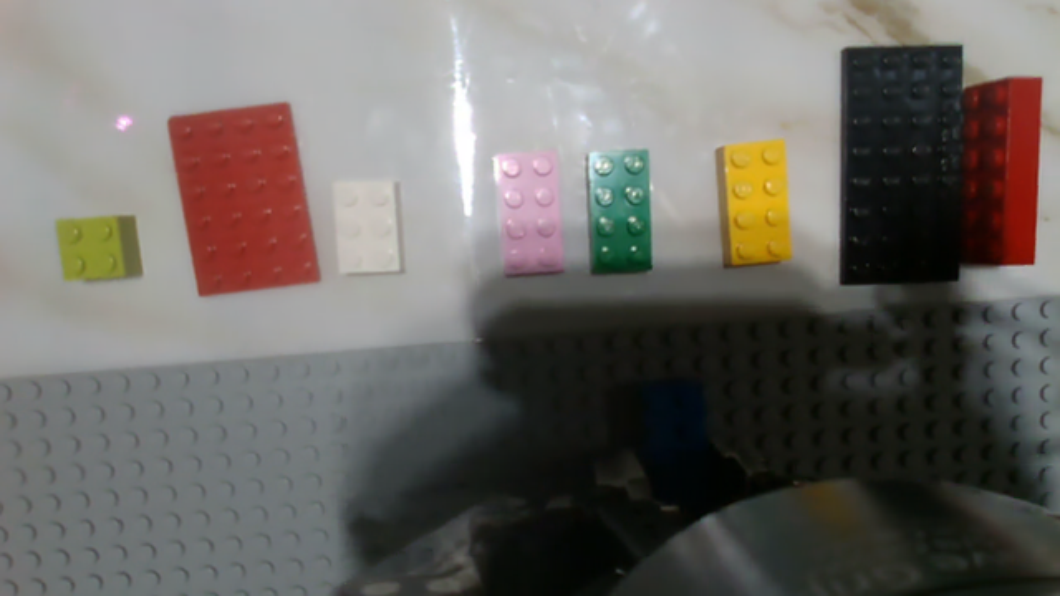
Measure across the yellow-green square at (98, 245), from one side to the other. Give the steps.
Real size ≈ 1.6 cm
Opposite edges: (97, 218), (101, 281)
Apparent size = sqrt((101 - 97)^2 + (281 - 218)^2) = 63 px
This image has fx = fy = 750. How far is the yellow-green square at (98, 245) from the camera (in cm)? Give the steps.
Depth = focal length * real size / apparent size = 750 * 1.6 / 63 = 19.0 cm
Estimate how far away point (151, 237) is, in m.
0.200
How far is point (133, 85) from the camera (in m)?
0.196
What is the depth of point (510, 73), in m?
0.199
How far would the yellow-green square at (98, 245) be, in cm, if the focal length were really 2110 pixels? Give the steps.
Depth = focal length * real size / apparent size = 2110 * 1.6 / 63 = 53.6 cm
